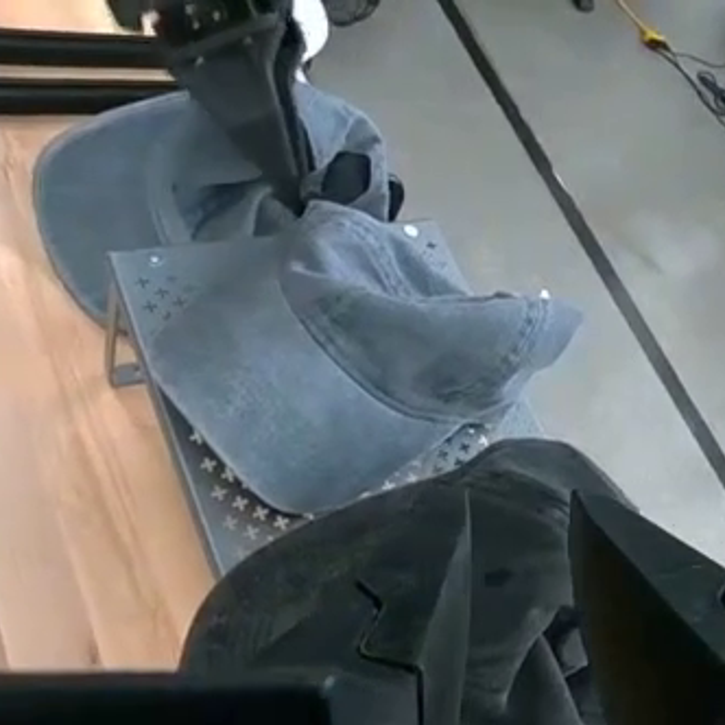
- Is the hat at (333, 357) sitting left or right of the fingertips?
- Easy: left.
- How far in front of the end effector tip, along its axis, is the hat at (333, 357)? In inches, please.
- That'd be 8.6 in.
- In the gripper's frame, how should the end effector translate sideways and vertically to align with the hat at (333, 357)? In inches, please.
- It's 2.8 in left and 1.7 in down.
